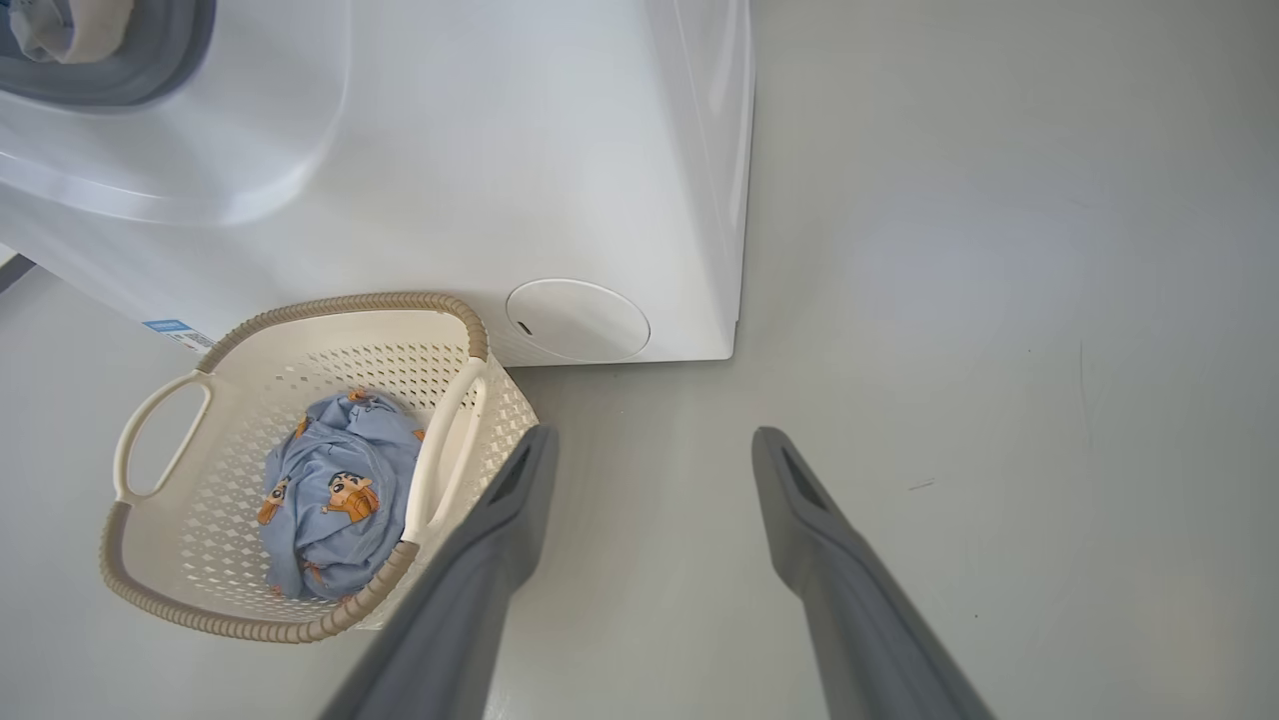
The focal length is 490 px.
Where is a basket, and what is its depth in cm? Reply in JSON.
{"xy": [393, 343], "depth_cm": 39.5}
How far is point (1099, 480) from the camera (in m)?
0.283
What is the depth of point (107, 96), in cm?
25.8
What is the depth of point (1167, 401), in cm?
29.1
